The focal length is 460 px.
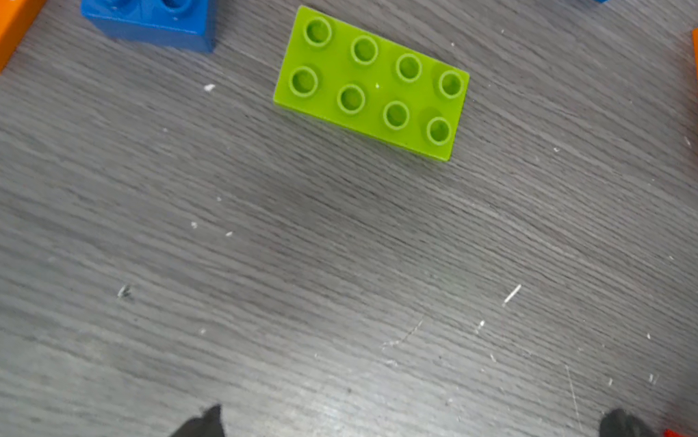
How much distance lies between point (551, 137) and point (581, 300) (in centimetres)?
6.4

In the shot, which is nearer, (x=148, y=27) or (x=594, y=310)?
(x=148, y=27)

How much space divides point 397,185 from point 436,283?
37 millimetres

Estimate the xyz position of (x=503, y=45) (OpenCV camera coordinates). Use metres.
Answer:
(0.061, -0.064, 0.170)

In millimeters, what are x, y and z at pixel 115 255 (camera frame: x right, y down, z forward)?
(-70, 10, 152)

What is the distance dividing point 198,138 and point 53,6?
5.4cm

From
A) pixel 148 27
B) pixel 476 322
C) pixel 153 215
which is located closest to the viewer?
pixel 148 27

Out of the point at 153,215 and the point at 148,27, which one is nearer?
the point at 148,27

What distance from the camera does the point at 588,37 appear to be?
17.7 centimetres

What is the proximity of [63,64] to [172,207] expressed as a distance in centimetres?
5.0

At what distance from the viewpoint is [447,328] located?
0.172 metres

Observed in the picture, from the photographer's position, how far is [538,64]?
17.3cm

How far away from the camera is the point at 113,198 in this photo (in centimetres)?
15.1

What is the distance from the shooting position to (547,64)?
0.174 m

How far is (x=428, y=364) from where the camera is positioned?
171 mm

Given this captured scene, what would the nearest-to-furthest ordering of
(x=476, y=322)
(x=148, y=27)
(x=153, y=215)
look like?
(x=148, y=27) → (x=153, y=215) → (x=476, y=322)

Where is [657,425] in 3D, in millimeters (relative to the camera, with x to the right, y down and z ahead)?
(135, 84, 190)

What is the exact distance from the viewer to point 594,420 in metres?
0.185

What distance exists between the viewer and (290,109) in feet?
0.501

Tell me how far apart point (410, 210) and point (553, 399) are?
9.4 centimetres

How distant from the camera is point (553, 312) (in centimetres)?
18.0

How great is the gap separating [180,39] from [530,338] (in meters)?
0.159

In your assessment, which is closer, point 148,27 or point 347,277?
point 148,27
